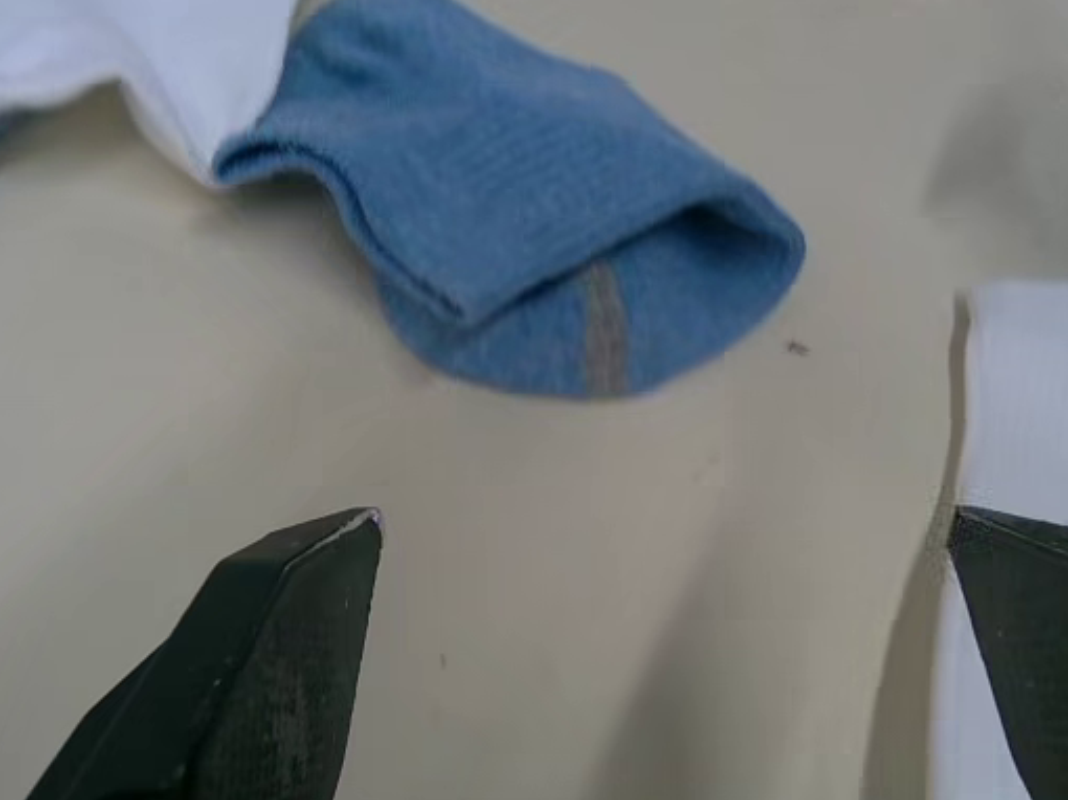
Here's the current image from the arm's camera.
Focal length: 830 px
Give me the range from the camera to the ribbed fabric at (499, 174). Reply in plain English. About 7.0 in.
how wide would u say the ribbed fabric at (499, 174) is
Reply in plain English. About 4.8 in across.
